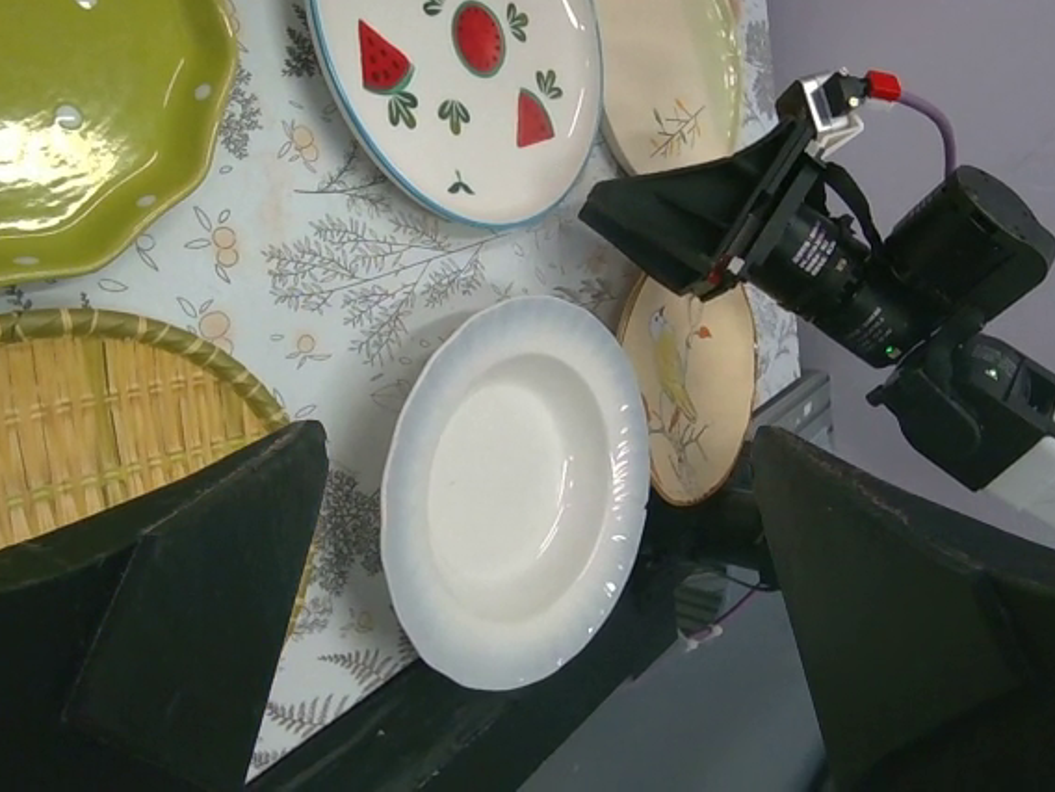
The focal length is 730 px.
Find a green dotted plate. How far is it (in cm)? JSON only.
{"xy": [99, 38], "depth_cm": 25.8}
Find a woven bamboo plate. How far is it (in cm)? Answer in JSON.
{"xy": [95, 409], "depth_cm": 25.6}
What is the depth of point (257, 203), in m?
0.313
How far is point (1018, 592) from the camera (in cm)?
6.8
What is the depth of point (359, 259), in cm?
35.3
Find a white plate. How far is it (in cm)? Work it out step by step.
Pixel: (515, 486)
Edges: (515, 300), (515, 686)
Size in pixels = 686 − 300 = 386 px
Physical size ≈ 20.2 cm
Distance from the camera = focal length × physical size / size in pixels = 730 × 20.2 / 386 = 38.2 cm
